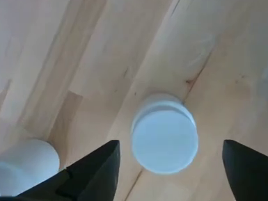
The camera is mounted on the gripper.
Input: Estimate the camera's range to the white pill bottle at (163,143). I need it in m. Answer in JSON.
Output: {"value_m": 0.111}
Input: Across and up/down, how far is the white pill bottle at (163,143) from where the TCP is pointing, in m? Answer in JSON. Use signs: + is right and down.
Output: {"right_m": -0.007, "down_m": -0.003}
